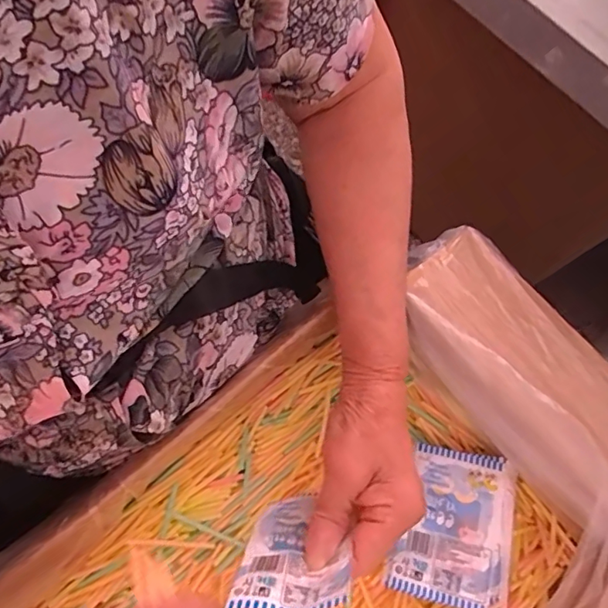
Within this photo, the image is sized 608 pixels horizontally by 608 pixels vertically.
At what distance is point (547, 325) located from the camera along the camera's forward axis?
39.7 cm

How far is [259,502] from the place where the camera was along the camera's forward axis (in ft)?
1.231

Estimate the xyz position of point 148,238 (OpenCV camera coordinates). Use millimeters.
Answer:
(-72, -31, 236)

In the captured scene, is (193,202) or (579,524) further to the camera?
(579,524)

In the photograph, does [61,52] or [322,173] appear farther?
[322,173]

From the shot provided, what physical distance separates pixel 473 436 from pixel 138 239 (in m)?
0.300

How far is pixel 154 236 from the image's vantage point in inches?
9.35

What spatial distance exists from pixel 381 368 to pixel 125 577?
23.6 centimetres

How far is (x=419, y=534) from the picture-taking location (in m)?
0.366

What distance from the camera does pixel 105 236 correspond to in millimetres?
225

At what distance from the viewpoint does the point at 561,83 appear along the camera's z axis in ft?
1.667

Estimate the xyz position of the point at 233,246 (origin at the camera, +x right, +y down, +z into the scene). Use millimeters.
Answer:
(-46, -38, 329)

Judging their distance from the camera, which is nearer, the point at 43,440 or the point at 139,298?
the point at 139,298

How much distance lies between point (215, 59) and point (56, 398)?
6.96 inches

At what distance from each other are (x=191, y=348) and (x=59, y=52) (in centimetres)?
17.7

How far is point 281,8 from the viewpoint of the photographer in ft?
0.818

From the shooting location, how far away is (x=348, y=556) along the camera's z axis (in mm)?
275

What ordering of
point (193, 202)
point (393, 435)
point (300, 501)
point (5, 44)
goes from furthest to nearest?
1. point (300, 501)
2. point (393, 435)
3. point (193, 202)
4. point (5, 44)

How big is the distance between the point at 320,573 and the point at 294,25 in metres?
0.294

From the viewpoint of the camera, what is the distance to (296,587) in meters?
0.266

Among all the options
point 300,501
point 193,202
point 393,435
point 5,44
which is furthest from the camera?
point 300,501

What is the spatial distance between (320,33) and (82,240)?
0.168m

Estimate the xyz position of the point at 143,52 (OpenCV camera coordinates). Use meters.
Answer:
(-0.065, -0.102, 0.206)
